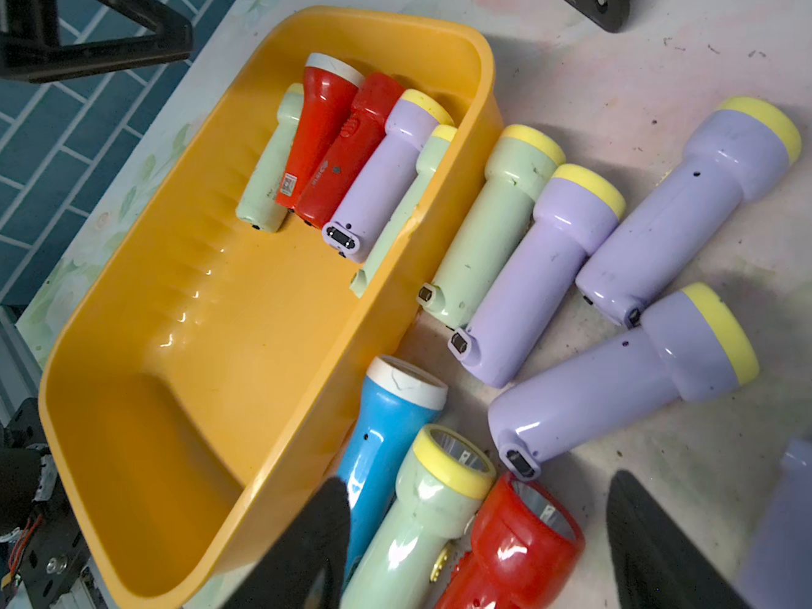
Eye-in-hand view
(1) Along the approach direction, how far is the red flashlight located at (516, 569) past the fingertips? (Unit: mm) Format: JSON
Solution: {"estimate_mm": 39}
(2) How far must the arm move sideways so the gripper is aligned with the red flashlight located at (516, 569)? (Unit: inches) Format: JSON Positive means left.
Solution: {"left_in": -0.8}
